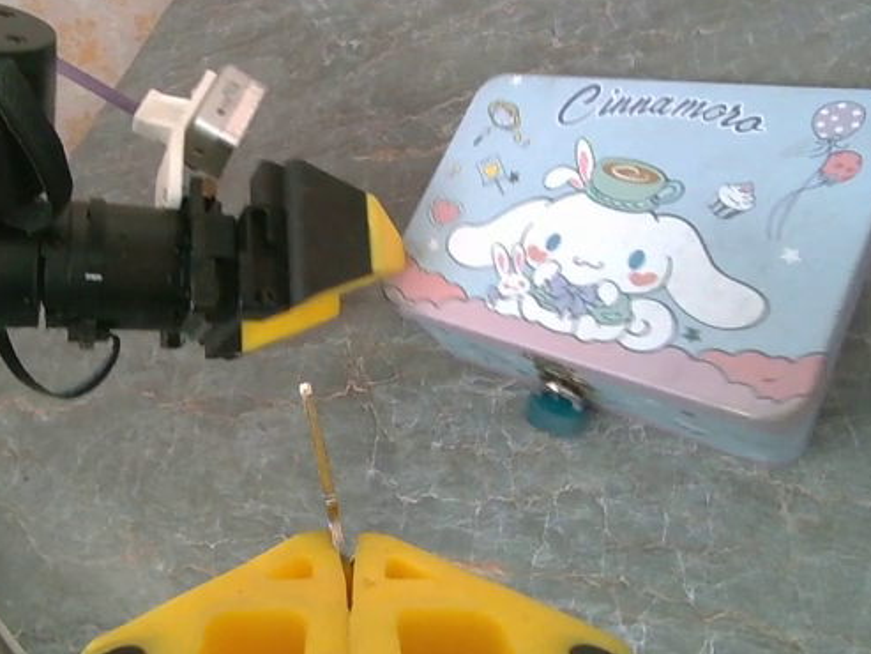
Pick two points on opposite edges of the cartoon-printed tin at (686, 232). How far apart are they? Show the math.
True size ≈ 17.5 cm
Edges: (445, 152), (859, 290)
Size in the image = √((859 − 445)² + (290 − 152)²) = 436 px
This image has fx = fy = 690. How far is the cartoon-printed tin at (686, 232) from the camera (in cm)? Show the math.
Depth = focal length × true size / size in the image = 690 × 17.5 / 436 = 27.7 cm
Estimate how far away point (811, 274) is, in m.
0.223
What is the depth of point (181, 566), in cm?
40.5
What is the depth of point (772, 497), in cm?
27.1
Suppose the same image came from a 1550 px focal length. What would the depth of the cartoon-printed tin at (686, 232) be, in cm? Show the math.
Depth = focal length × true size / size in the image = 1550 × 17.5 / 436 = 62.2 cm
